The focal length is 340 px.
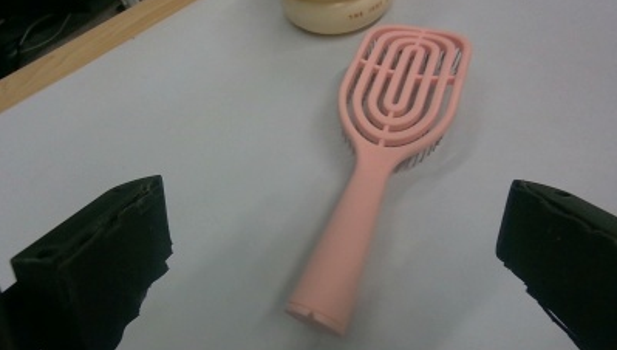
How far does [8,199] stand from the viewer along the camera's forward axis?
0.849ft

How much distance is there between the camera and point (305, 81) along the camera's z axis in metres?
0.277

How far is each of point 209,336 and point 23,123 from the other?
273 millimetres

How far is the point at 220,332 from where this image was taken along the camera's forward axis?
7.40 inches

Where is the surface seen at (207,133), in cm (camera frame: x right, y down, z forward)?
(-7.9, -3.2, 26.3)

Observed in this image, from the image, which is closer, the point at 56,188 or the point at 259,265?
the point at 259,265

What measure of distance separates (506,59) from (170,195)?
272 mm

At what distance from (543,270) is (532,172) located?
16.1cm

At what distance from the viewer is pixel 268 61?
0.296 meters

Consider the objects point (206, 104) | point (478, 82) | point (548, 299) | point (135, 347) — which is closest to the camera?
point (548, 299)

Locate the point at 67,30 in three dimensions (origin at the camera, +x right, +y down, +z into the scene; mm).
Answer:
(-1109, -665, 1514)

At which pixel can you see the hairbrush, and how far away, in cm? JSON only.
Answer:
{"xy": [376, 155], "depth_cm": 20.2}

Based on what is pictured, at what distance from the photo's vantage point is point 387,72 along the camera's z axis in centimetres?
22.4

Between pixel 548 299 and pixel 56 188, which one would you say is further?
pixel 56 188

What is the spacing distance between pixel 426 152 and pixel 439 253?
0.221ft

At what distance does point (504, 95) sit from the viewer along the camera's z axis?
0.243m

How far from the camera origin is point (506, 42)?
10.57 inches

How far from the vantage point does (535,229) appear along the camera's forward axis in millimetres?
78
